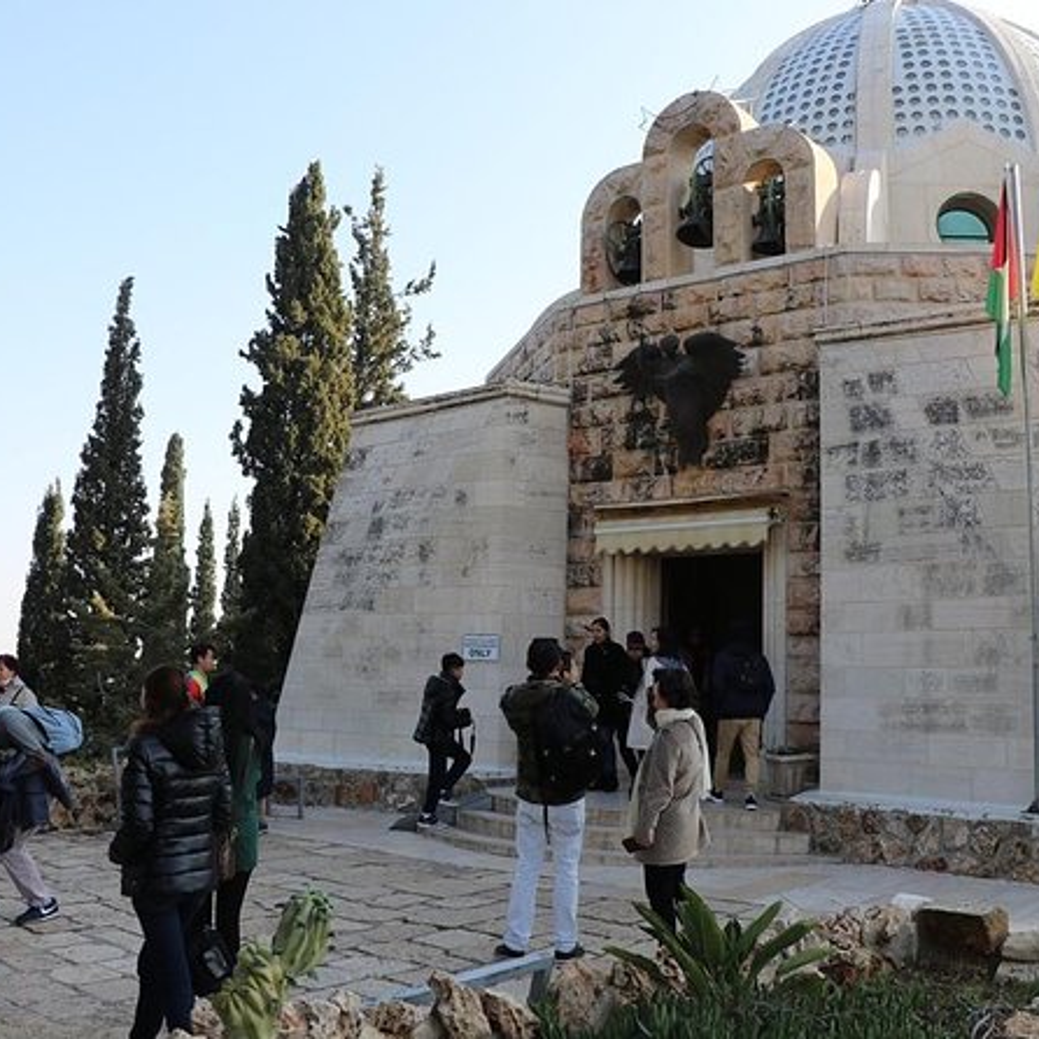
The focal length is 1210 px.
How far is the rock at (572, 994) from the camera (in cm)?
371.1
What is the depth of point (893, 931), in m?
4.648
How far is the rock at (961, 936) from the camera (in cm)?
461.3
